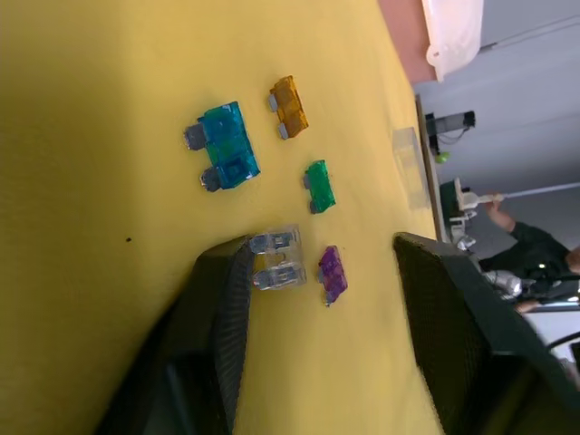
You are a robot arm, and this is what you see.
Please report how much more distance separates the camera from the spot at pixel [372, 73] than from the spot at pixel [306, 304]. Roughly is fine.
Depth difference is 7 in.
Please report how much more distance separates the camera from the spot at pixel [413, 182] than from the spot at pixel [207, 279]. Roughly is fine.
Depth difference is 12 in.
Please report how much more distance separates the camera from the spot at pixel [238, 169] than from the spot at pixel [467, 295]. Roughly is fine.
Depth difference is 1 in.
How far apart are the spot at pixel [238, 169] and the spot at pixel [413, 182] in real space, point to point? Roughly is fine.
roughly 12 in
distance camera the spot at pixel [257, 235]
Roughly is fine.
4 in from the camera.
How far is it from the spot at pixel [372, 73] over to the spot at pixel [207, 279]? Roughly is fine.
My estimate is 11 in.
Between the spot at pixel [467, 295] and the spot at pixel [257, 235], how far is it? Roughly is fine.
Straight line: 2 in.
